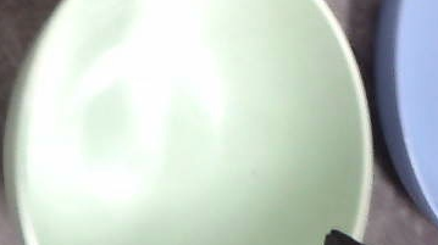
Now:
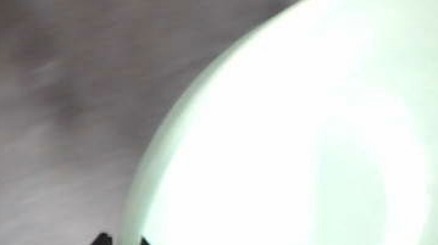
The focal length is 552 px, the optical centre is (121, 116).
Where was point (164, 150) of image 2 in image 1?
moved
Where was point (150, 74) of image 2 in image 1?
out of view
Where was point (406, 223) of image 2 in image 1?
out of view
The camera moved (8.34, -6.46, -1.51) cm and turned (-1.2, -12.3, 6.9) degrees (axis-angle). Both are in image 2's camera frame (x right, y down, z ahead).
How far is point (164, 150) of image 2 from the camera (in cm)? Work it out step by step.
Match in image 1: it moved, so can't triangulate
Estimated depth ≈ 9.9 cm
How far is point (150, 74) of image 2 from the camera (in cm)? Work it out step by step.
Match in image 1: out of view, so can't triangulate
Estimated depth ≈ 24.8 cm
